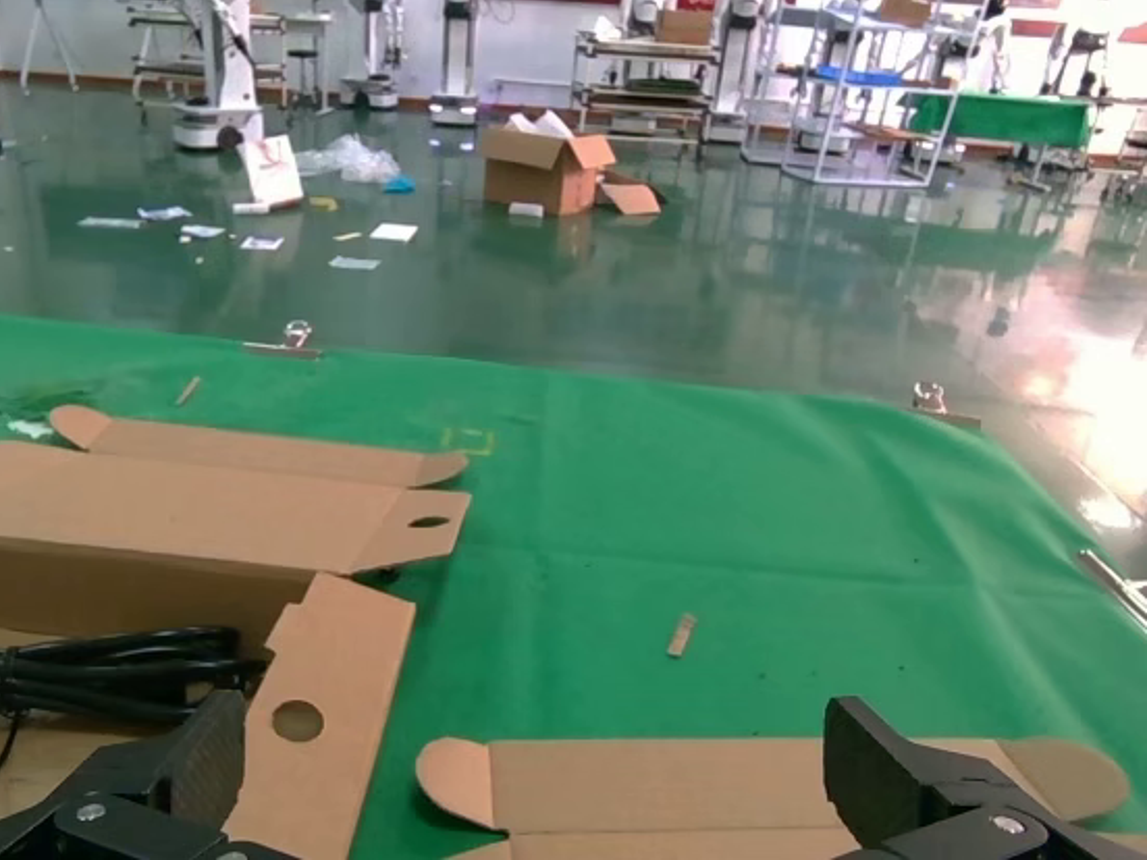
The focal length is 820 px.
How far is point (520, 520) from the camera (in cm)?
53.8
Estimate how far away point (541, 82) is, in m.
5.866
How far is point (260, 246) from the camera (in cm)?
342.1
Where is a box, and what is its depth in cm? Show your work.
Location: (549, 173)
Opposite edges: (487, 169), (595, 176)
Size in the image = sqrt((595 - 487)^2 + (176 - 169)^2) = 108 px
Actual size: about 54.2 cm
Depth = focal length * actual size / size in the image = 820 * 54.2 / 108 = 411.5 cm
